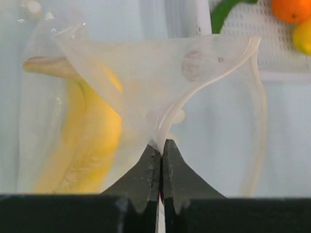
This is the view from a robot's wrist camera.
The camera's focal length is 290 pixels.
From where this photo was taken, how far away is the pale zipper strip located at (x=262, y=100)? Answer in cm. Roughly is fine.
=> 49 cm
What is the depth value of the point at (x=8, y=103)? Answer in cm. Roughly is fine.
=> 34 cm
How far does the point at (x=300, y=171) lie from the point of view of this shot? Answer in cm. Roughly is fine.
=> 51 cm
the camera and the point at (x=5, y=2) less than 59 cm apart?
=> yes
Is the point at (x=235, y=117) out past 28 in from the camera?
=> no
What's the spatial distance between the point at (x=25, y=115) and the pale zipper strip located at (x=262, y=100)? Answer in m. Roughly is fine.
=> 0.37 m
